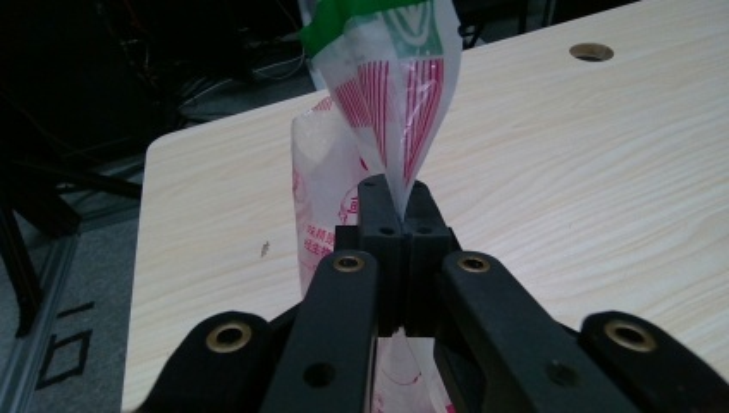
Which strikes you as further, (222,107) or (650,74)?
(222,107)

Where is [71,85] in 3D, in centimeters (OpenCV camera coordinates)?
(-90.0, -37.3, 113.5)

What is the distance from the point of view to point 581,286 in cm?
26.2

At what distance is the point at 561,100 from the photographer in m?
0.41

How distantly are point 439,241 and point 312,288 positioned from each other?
0.105ft

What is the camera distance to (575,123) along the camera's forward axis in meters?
0.38

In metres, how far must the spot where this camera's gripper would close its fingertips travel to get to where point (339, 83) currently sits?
0.05

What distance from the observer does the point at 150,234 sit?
339mm

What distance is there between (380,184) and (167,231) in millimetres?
293

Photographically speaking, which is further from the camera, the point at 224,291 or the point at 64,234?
the point at 64,234

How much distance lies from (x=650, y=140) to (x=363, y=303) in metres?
0.40

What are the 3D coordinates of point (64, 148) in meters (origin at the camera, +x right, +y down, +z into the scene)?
(-0.996, -0.193, 1.228)

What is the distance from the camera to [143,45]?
1.57 m

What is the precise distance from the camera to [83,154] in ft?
4.19

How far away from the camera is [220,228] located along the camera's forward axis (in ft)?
1.09

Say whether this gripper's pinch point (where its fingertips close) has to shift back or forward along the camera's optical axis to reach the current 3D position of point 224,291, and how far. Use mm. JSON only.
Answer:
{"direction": "forward", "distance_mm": 177}

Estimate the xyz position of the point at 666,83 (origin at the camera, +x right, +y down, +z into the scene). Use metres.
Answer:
(0.331, -0.136, 0.406)

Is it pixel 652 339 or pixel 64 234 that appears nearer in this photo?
pixel 652 339

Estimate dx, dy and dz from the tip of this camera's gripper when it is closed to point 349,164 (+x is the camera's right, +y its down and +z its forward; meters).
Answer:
(-0.015, -0.024, 0.030)

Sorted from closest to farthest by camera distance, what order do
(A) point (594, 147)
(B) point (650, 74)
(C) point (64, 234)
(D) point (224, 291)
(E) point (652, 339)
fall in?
(E) point (652, 339)
(D) point (224, 291)
(A) point (594, 147)
(B) point (650, 74)
(C) point (64, 234)

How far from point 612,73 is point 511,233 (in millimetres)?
279

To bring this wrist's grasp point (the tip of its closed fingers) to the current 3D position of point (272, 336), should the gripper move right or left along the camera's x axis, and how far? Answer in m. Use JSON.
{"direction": "left", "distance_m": 0.025}

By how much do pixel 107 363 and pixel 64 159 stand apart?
2.347 feet

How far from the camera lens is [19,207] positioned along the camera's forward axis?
1.16m

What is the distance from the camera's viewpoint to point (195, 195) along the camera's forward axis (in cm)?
36.6

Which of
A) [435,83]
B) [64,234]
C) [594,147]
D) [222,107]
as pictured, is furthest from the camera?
[222,107]

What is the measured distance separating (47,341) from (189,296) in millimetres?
1119
